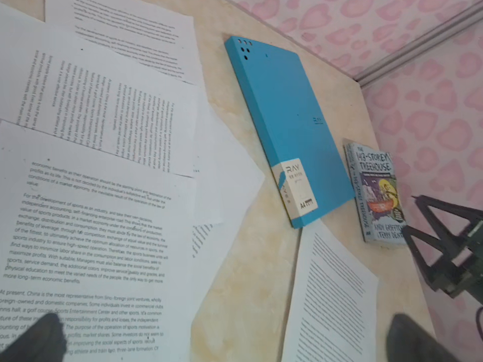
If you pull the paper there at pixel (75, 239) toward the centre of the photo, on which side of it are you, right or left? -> right
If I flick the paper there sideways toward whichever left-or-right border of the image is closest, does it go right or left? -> left
